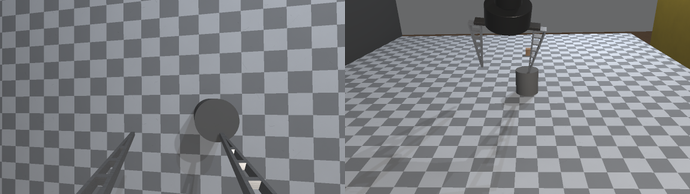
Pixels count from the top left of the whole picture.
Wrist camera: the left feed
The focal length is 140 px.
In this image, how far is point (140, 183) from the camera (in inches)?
8.46

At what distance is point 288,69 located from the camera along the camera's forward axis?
0.19 meters

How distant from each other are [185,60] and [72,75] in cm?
19.4

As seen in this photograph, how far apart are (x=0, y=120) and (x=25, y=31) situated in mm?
169

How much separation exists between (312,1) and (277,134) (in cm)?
18.7

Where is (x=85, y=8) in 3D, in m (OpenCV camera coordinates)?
(-0.148, -0.149, 0.230)

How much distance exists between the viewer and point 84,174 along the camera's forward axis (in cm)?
22.8

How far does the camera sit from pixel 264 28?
19.2 cm

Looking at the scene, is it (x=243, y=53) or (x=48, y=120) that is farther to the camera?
(x=48, y=120)

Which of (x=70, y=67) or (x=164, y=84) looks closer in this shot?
(x=164, y=84)

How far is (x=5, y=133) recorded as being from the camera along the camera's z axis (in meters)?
0.25

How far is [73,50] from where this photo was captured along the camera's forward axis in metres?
0.23

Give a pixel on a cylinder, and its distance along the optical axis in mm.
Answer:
[216, 119], 151 mm

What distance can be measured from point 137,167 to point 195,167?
0.296 ft

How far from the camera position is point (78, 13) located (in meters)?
0.23

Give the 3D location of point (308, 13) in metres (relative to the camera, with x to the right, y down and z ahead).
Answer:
(0.184, -0.113, 0.185)

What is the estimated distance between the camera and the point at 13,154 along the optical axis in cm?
24.7

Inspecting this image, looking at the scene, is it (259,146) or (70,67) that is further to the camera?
(70,67)
